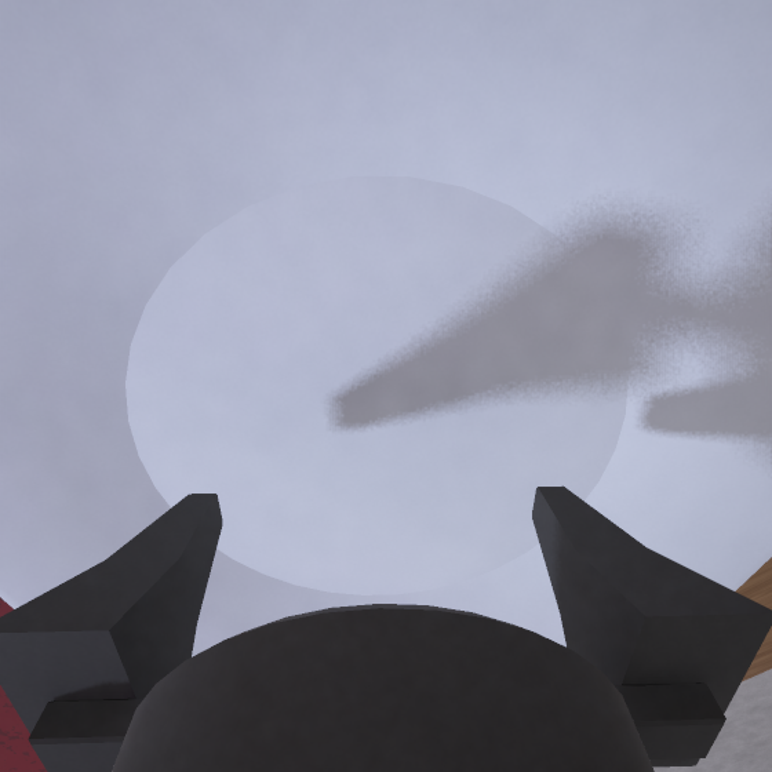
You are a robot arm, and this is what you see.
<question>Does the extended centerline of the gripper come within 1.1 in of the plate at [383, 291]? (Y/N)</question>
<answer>N</answer>
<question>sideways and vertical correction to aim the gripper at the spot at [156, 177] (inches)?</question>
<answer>Left: 1.6 in, up: 2.7 in</answer>
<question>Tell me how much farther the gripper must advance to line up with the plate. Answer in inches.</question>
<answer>0.8 in</answer>
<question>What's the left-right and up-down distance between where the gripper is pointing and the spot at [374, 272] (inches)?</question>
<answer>Left: 0.0 in, up: 1.9 in</answer>
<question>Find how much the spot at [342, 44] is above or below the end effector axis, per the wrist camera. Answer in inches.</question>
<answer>Up: 3.5 in</answer>
